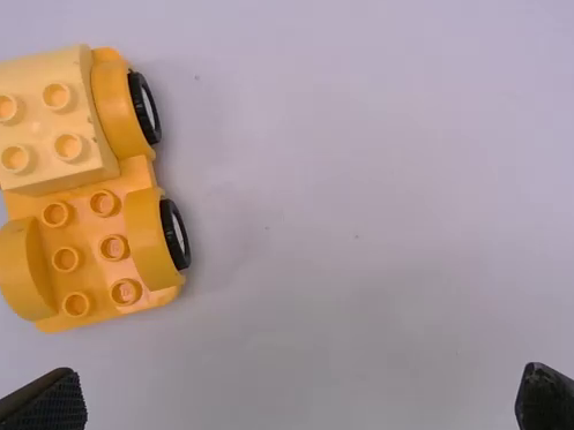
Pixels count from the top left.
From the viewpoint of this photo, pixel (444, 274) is 18.4 centimetres away.
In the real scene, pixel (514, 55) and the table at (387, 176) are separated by 7.7 centimetres, point to point.
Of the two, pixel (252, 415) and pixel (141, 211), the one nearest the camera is pixel (141, 211).
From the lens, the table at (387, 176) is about 18.6 centimetres away.
